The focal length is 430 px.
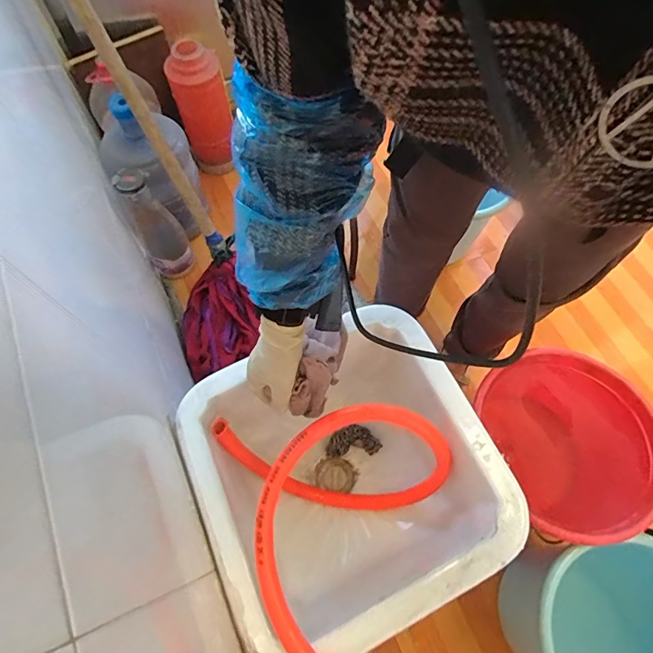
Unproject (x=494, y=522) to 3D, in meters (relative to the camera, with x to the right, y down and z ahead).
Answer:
(0.207, 0.242, 0.528)

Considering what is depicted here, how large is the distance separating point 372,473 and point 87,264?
733 mm

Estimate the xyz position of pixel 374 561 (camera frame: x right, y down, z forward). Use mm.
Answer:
(74, 358, 653)

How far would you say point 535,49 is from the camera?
0.632 feet

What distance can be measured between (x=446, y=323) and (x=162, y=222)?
2.857ft

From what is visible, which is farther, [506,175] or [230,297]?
[230,297]

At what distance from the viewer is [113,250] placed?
3.187 feet

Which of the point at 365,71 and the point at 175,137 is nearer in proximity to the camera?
the point at 365,71

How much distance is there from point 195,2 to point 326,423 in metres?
1.193

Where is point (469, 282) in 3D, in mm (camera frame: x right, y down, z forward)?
(418, -129, 1256)

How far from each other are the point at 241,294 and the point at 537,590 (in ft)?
2.760

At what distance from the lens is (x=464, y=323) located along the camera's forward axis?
0.840 metres

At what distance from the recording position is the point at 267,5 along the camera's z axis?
0.732 feet

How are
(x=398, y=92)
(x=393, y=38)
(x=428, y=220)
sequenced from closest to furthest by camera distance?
(x=393, y=38)
(x=398, y=92)
(x=428, y=220)

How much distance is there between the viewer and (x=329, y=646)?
1.539ft

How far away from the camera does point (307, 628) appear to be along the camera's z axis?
58.5cm

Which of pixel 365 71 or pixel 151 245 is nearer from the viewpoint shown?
pixel 365 71

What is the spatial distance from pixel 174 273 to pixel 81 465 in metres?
0.629

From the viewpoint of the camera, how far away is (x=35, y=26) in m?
0.908

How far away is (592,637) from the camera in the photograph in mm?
685

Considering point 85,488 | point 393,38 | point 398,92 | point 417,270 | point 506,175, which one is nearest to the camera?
point 393,38

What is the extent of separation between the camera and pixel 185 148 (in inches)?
38.08

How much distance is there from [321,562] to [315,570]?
0.014 metres
